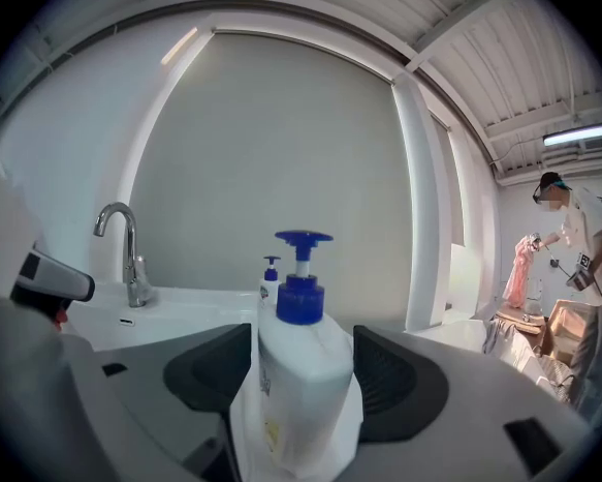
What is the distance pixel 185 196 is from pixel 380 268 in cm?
101.7

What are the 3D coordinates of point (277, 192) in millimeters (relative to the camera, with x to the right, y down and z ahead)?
(-102, -207, 652)

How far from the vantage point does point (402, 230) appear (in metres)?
0.887

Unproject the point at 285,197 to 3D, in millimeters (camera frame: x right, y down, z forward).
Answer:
(-67, -191, 663)

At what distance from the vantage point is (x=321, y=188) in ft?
2.351

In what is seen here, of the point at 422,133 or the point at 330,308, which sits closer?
the point at 330,308

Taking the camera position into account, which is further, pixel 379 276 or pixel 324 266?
pixel 379 276

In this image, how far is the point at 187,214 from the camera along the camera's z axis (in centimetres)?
53.7

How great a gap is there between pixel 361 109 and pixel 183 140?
1070 mm

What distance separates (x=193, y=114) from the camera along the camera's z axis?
53.1cm

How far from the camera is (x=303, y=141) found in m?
0.694

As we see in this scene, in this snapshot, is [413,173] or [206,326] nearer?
[206,326]

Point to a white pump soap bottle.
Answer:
(298, 381)

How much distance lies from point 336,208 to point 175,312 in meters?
0.735

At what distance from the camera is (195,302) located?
38.0 cm

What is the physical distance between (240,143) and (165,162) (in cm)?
33.5

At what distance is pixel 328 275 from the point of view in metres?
0.719

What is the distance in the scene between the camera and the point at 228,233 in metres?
0.587
